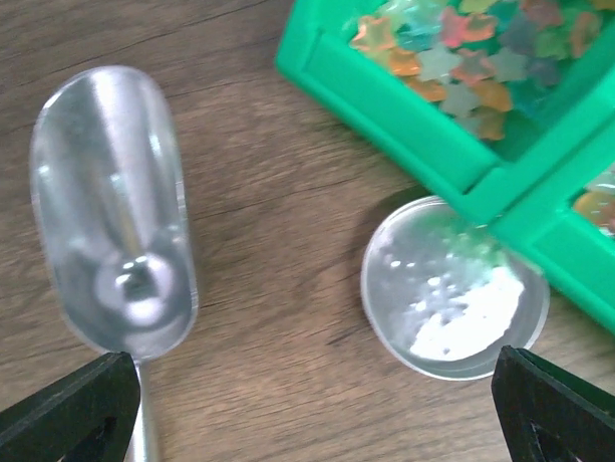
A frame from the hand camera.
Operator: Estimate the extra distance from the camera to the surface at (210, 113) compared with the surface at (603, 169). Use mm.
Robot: 80
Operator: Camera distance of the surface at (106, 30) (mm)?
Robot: 223
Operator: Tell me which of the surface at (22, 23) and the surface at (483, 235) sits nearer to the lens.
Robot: surface at (483, 235)
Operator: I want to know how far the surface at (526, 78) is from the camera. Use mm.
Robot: 198
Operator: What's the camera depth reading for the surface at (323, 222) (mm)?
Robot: 199
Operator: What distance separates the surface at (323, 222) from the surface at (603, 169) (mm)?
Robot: 116
